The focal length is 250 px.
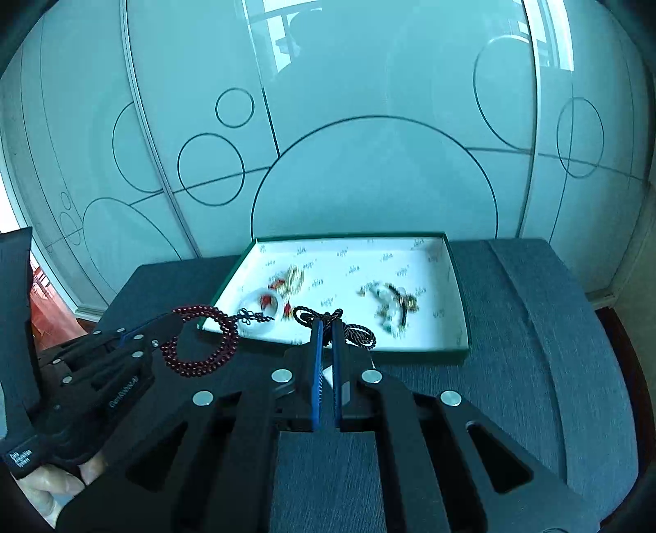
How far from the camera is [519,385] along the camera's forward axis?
19.0cm

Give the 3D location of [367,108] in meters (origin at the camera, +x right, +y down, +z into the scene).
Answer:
(0.059, -0.233, 0.321)

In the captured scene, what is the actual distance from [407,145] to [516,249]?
0.856 feet

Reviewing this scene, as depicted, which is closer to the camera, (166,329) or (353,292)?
(166,329)

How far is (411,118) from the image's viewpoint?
0.322 m

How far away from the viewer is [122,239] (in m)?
0.534

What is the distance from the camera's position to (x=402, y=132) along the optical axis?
33.7 centimetres

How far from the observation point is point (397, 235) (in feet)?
1.266

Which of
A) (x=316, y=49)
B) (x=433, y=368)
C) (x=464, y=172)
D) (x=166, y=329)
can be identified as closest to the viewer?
(x=166, y=329)

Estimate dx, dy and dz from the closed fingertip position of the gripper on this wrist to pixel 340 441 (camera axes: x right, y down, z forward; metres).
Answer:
(0.010, 0.128, 0.065)

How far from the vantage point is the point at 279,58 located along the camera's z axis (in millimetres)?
276

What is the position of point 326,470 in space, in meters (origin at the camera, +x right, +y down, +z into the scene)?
(-0.001, 0.184, 0.172)

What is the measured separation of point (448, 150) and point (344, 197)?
0.196m

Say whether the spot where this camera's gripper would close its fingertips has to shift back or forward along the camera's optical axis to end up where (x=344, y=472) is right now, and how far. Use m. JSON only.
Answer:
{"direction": "forward", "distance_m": 0.039}

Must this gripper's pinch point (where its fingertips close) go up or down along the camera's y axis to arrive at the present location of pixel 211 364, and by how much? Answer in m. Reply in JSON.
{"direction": "down", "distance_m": 0.037}

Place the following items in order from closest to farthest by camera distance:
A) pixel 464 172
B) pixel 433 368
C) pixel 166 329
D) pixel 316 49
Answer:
pixel 166 329 < pixel 433 368 < pixel 316 49 < pixel 464 172

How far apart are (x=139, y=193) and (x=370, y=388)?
0.614m

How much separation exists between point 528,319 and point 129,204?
80.5 centimetres

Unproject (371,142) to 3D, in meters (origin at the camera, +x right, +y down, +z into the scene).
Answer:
(0.066, -0.190, 0.355)

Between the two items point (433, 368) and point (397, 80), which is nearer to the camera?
point (433, 368)

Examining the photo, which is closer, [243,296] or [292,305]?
[292,305]

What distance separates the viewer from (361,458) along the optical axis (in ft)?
0.581

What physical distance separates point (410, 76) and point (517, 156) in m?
0.233

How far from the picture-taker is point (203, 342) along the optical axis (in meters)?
0.314

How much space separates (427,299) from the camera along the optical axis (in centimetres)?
31.1

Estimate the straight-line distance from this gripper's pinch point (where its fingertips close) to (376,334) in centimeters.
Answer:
17.2

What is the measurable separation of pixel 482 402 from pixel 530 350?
96mm
